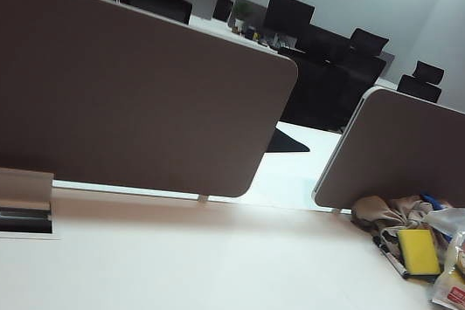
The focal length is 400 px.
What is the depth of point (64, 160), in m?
0.71
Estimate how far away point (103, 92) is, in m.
0.67
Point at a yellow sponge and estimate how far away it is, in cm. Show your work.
Pixel: (415, 241)
Endpoints: (413, 229), (424, 274)
Size in pixels = √((424 - 413)² + (274 - 229)²) = 46 px
True size ≈ 10.3 cm
Depth = focal length · true size / size in pixels = 400 · 10.3 / 46 = 89.6 cm
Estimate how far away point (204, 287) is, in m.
0.65
